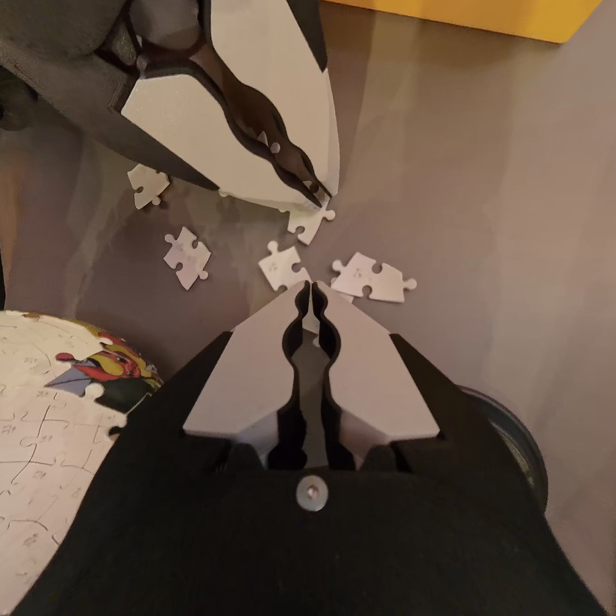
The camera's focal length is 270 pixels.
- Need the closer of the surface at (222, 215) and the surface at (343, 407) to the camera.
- the surface at (343, 407)
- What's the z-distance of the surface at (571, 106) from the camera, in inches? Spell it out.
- five inches
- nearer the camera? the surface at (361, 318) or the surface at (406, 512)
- the surface at (406, 512)
